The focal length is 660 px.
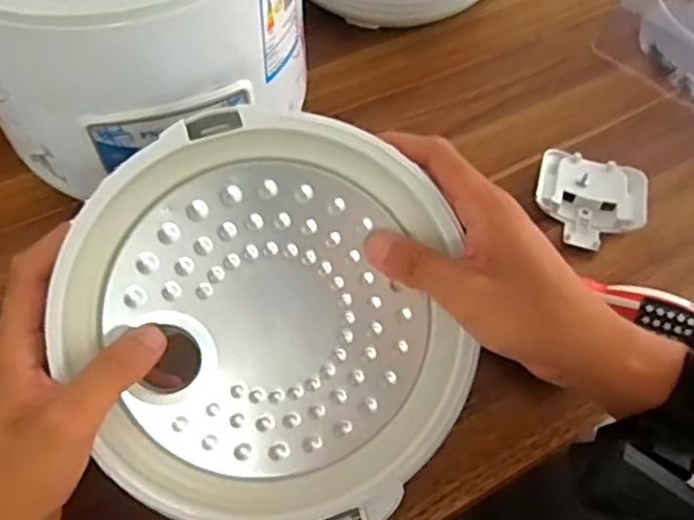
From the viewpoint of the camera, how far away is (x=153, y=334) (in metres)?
0.31

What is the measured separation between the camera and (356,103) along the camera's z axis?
51.7 centimetres

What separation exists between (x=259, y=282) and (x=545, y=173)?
0.801 feet

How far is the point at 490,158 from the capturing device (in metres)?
0.49

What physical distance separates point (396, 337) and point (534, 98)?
0.28 meters

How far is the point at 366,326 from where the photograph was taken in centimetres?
33.2

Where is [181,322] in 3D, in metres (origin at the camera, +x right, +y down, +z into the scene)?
(-0.080, 0.030, 0.321)

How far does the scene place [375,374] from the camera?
0.34 m

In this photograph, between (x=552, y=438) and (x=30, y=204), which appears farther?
(x=30, y=204)

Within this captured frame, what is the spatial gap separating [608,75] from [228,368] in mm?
404

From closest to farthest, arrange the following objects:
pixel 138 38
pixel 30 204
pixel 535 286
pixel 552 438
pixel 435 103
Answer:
pixel 535 286
pixel 138 38
pixel 552 438
pixel 30 204
pixel 435 103

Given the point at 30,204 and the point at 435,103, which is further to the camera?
the point at 435,103

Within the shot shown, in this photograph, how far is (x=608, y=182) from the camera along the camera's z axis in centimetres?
46.5

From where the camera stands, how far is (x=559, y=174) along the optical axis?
47.0cm

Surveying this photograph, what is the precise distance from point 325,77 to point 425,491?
330 mm

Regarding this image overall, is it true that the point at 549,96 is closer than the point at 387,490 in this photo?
No

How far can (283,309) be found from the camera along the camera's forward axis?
32.9 cm

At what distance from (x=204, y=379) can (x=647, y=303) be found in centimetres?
25.8

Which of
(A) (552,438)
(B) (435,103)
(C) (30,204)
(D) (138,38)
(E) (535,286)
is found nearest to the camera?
(E) (535,286)

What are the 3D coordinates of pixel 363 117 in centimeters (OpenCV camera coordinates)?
(1.3, -11.0, 50.9)

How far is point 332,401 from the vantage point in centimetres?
33.7

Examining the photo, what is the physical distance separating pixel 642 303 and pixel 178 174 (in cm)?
27.3

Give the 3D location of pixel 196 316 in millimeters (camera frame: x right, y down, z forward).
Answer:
(-73, 28, 321)
